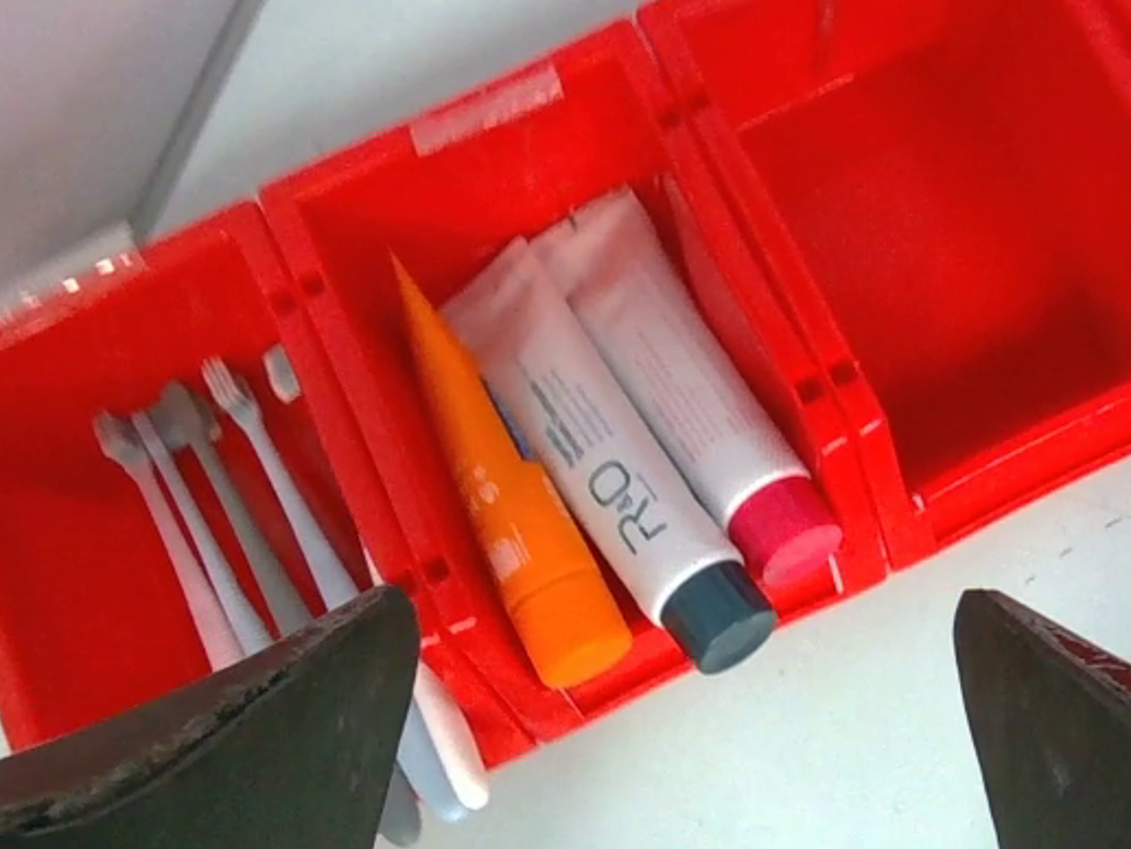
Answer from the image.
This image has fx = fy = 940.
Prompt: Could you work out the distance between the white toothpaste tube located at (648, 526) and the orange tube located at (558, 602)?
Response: 3.2cm

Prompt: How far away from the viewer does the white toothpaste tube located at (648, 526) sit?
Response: 26.0cm

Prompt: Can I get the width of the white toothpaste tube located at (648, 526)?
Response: 3.1cm

